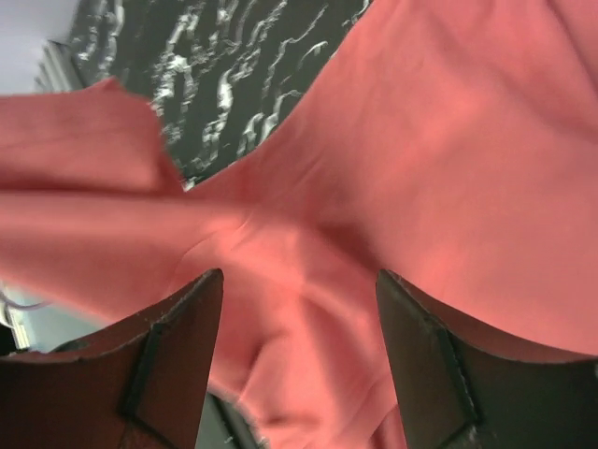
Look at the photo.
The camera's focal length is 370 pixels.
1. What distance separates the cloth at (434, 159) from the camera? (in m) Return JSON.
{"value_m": 0.214}
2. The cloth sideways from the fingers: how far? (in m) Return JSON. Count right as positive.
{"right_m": 0.079}
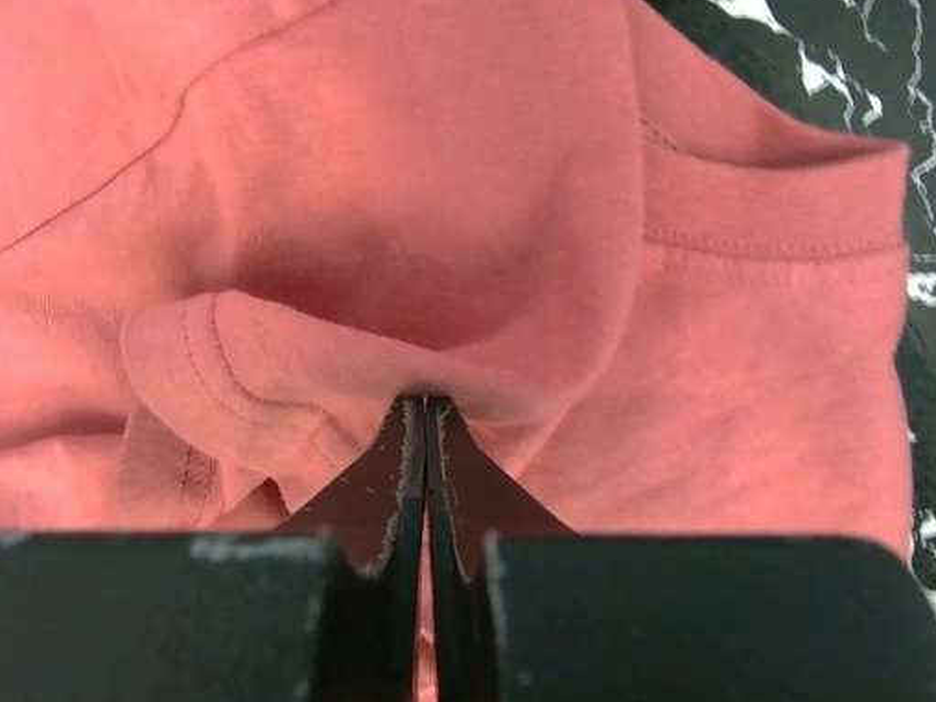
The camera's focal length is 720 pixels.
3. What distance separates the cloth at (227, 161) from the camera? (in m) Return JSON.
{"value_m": 0.150}
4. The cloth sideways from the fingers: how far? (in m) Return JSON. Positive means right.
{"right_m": -0.041}
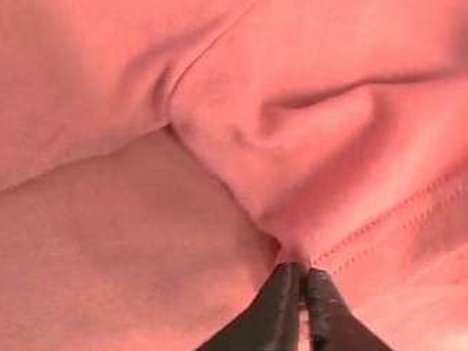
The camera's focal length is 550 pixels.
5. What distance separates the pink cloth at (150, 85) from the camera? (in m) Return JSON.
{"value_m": 0.118}
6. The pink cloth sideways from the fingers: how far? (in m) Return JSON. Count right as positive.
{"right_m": -0.033}
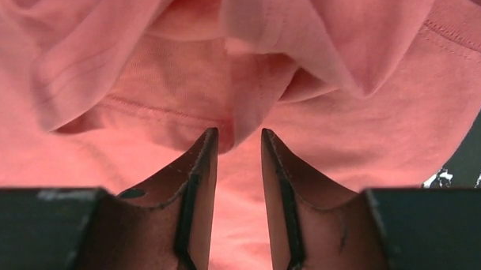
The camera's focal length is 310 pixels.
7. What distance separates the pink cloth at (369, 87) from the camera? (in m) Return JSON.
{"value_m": 0.147}
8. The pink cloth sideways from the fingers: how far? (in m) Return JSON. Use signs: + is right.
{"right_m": 0.063}
